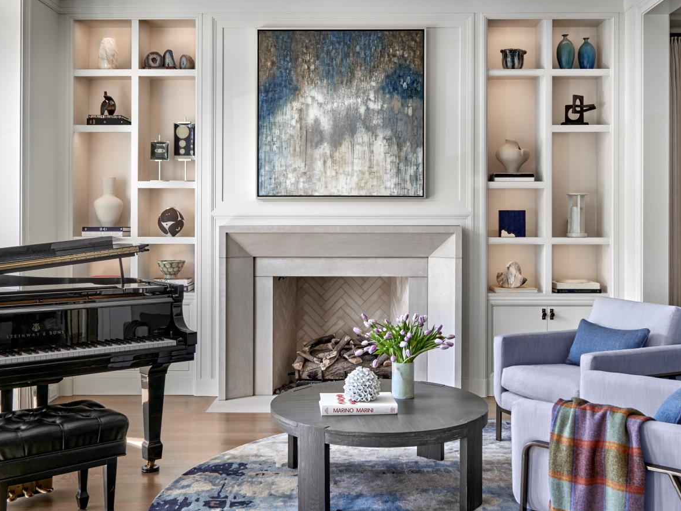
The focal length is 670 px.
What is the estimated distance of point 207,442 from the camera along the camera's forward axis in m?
3.93

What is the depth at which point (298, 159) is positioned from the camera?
5048 millimetres

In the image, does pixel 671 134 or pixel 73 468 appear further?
pixel 671 134

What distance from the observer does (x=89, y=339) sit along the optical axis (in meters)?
3.26

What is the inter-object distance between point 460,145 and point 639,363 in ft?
7.52

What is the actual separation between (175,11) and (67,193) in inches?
62.8

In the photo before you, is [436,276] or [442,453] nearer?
[442,453]

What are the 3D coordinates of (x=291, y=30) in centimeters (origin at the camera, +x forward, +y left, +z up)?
(505, 37, 168)

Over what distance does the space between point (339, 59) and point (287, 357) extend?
7.79 feet

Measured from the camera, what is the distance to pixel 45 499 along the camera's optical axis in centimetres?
310

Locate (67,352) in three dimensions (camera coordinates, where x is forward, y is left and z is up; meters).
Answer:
(3.10, 1.27, -0.45)

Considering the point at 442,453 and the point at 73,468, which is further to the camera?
the point at 442,453

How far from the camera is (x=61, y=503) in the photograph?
305 cm

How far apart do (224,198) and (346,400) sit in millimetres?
2500

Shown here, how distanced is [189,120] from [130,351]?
8.37 feet

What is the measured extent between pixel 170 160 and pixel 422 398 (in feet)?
9.91

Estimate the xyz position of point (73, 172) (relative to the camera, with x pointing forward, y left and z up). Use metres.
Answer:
(5.12, 2.03, 0.63)

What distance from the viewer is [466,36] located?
5.09 meters

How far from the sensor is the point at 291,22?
5.11m

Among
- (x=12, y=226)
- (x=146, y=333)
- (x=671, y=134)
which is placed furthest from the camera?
(x=671, y=134)

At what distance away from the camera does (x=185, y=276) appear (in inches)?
209

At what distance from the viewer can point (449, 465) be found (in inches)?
138

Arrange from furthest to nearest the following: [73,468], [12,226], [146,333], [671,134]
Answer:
[671,134] > [12,226] > [146,333] > [73,468]
